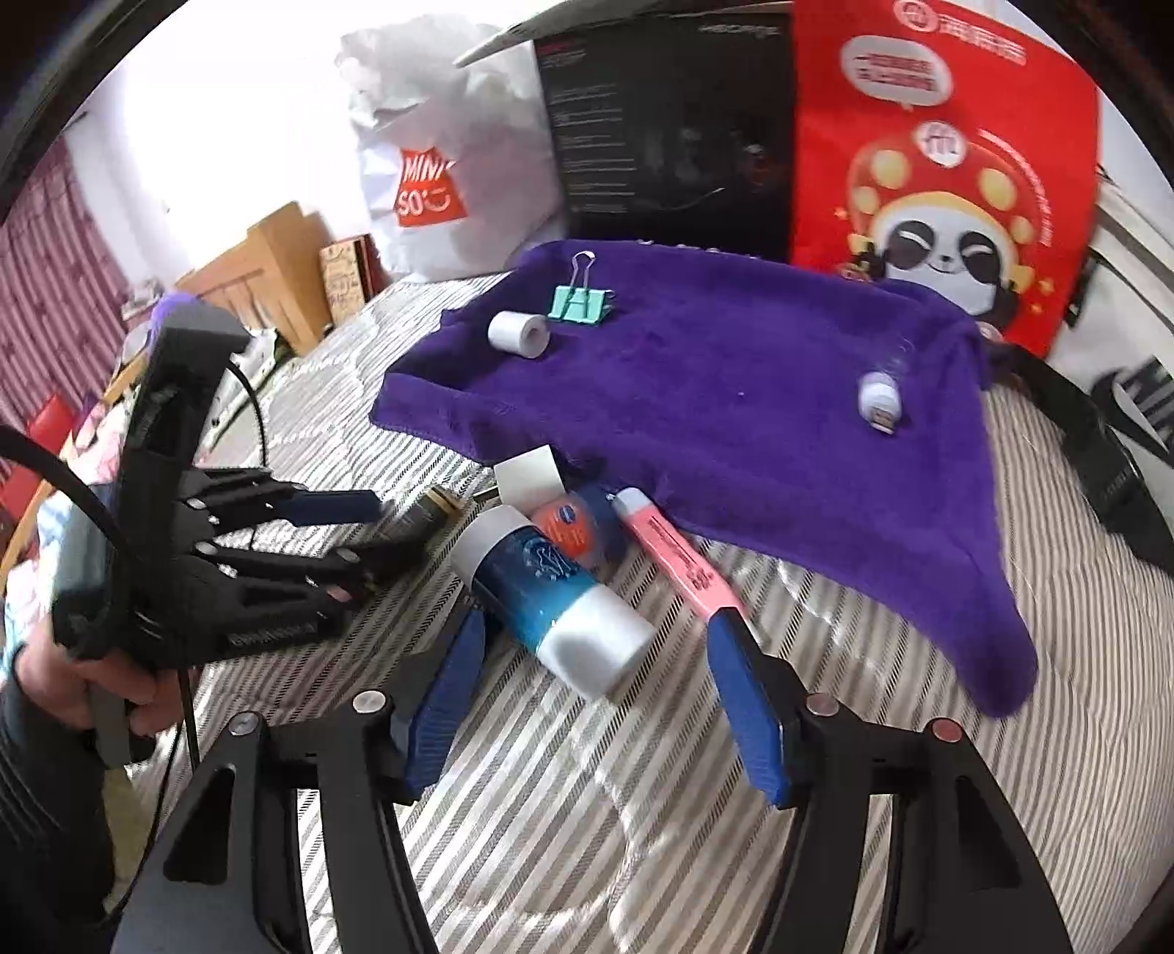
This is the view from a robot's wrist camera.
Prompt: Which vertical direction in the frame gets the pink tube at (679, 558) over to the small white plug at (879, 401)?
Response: up

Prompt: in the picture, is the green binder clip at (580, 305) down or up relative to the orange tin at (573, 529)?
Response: up

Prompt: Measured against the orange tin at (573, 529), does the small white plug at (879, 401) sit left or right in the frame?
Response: right

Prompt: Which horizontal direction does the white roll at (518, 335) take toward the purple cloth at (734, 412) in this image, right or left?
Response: right

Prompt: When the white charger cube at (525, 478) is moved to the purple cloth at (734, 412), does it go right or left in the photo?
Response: right

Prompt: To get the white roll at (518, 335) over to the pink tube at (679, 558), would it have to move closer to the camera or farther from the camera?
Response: closer

